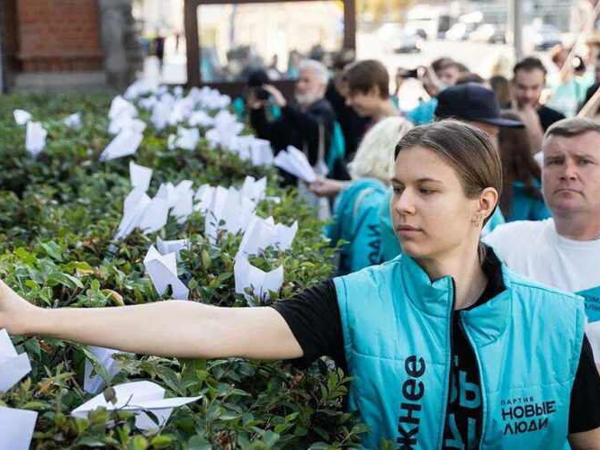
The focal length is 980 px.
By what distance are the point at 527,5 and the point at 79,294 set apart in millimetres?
57225

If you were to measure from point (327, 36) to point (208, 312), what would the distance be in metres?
10.9

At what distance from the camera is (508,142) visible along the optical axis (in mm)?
5280

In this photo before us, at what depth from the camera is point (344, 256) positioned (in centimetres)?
502

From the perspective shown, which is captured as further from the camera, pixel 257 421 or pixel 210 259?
pixel 210 259

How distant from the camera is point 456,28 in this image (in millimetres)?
56963

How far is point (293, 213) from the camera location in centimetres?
433

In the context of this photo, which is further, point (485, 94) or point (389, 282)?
point (485, 94)

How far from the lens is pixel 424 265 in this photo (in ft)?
8.13

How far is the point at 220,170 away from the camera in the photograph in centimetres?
568

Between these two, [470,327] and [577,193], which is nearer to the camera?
[470,327]

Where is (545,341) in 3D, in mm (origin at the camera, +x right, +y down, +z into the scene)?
(603, 286, 2414)

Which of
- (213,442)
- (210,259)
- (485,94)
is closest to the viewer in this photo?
(213,442)

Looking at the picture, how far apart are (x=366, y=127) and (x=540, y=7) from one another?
194 feet

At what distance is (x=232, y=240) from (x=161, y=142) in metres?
2.90

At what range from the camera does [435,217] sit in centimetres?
240

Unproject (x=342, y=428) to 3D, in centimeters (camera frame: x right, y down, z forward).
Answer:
(10, 48, 230)

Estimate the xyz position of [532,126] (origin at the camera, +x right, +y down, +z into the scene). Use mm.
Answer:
(1637, -695, 6927)

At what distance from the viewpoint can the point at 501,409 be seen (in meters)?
2.36

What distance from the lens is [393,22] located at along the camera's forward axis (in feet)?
236

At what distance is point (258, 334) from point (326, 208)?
16.0ft

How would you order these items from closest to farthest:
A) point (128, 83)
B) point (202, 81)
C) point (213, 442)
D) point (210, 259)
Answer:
point (213, 442) < point (210, 259) < point (202, 81) < point (128, 83)

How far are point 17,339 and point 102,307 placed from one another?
28 centimetres
